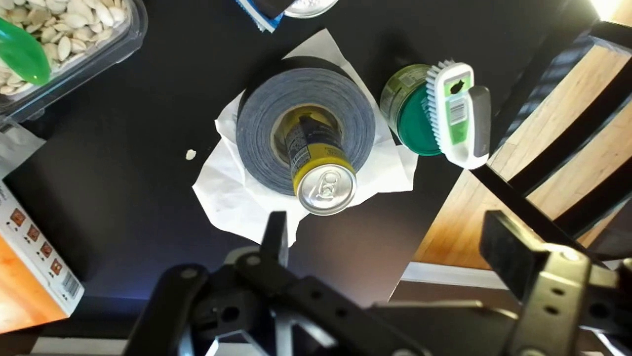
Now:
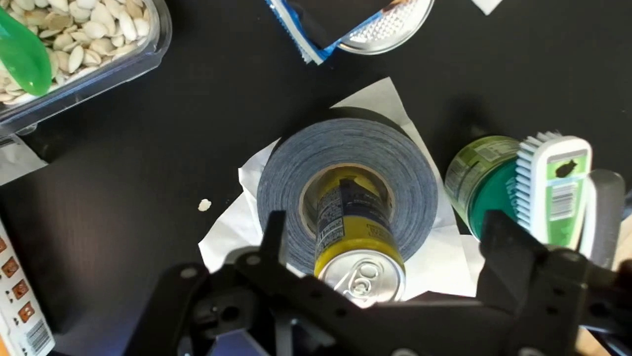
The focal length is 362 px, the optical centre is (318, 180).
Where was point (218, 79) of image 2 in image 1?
[184, 47]
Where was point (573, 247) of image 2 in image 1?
[468, 141]
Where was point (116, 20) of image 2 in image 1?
[93, 9]
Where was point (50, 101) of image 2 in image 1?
[54, 88]
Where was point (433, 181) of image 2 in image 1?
[370, 108]
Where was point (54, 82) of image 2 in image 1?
[51, 71]
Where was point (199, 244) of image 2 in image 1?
[193, 187]
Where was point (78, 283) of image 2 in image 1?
[93, 236]
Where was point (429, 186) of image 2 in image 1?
[367, 112]
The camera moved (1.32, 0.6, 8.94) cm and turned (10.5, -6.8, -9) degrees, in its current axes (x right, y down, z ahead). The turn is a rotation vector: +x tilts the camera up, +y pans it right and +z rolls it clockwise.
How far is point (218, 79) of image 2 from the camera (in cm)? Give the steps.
In image 1: (184, 47)
Lens distortion: small
With the camera's turn undone = (184, 47) rotated by (-10.5, 6.8, 9) degrees = (252, 107)
Shift in x = 252 - 218 = 34 px
Pixels from centre = 252 - 318 = -66 px
Depth = (focal length × move right - pixels from centre × move ahead) / shift = (362 × 1.32 - (-66) × 8.94) / 34 = (477.84 - (-590.04)) / 34 = 1067.88 / 34 = 31.4 cm
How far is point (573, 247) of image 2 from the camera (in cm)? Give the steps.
In image 1: (468, 141)
Lens distortion: small
With the camera's turn undone = (468, 141) rotated by (-10.5, 6.8, 9) degrees = (521, 236)
Shift in x = 521 - 573 = -52 px
Pixels from centre = 521 - 318 = 203 px
Depth = (focal length × move right - pixels from centre × move ahead) / shift = (362 × 1.32 - 203 × 8.94) / (-52) = (477.84 - 1814.82) / (-52) = -1336.98 / (-52) = 25.7 cm
